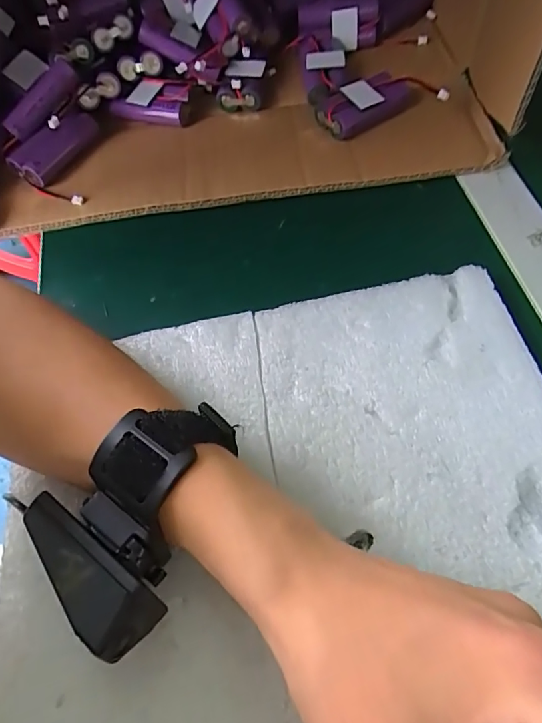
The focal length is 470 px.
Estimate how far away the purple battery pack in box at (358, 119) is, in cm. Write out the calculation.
Edges: (320, 126), (403, 82)
Physical size ≈ 7.1 cm
Size in pixels = √((403 - 320)² + (126 - 82)²) = 94 px
Depth = focal length × physical size / size in pixels = 470 × 7.1 / 94 = 35.5 cm
